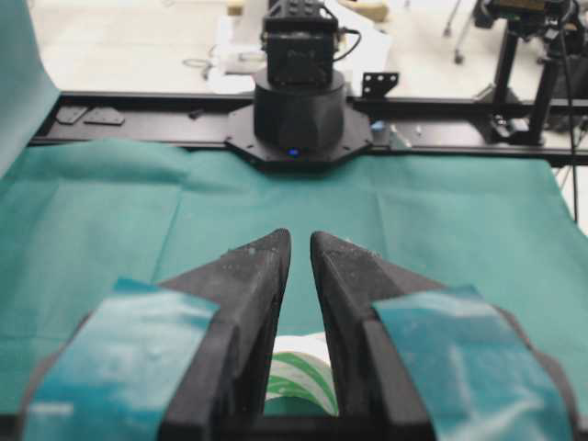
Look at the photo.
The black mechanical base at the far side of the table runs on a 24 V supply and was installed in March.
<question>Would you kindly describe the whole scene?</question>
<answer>A gripper with two dark fingers, partly wrapped in teal material, points toward a table covered with a cloth. A round white and green object is partly visible between the fingers. At the far edge of the table stands a black mechanical base, with a pale floor and some cables behind it.</answer>
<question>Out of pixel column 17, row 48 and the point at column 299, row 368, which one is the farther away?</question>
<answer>Pixel column 17, row 48 is deeper.</answer>
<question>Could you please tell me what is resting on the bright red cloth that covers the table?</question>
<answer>The cloth covering the table is actually green, not red.</answer>
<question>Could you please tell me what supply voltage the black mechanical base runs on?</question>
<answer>24 V</answer>
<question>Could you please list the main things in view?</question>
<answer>Gripper fingers, cloth-covered table, round object, black mechanical base, metal frame, cables</answer>
